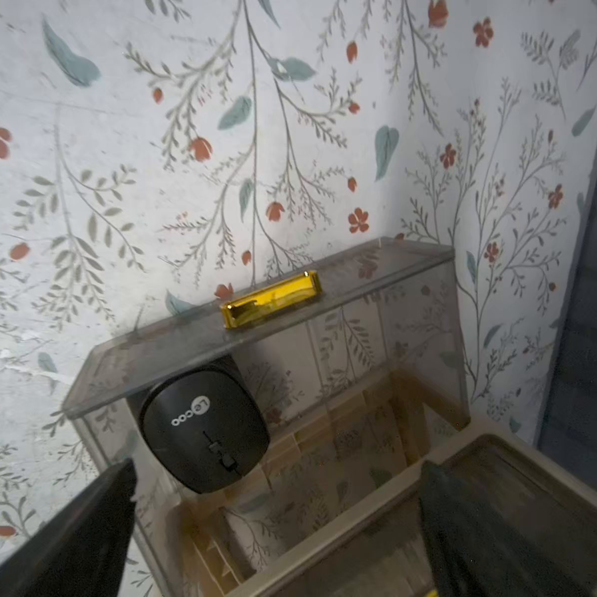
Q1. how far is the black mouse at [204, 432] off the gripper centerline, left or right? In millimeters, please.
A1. 42 millimetres to the left.

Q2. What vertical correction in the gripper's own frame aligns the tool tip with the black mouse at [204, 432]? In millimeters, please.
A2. 51 millimetres down.

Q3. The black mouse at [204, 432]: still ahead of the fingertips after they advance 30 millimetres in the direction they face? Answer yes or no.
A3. Yes.

